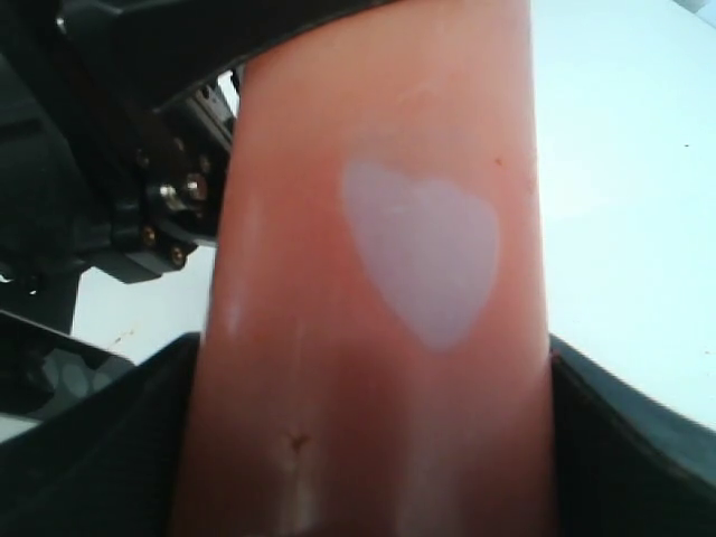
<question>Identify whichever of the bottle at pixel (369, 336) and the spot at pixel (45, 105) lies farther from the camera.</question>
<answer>spot at pixel (45, 105)</answer>
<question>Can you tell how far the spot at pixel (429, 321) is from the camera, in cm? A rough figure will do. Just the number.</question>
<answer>8</answer>
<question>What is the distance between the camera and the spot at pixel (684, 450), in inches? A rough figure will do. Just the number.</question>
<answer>3</answer>
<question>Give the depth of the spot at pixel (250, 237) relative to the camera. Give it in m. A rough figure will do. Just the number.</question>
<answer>0.10</answer>
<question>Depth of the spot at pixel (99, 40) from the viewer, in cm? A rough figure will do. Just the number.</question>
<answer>10</answer>
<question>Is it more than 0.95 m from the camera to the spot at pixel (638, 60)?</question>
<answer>no</answer>
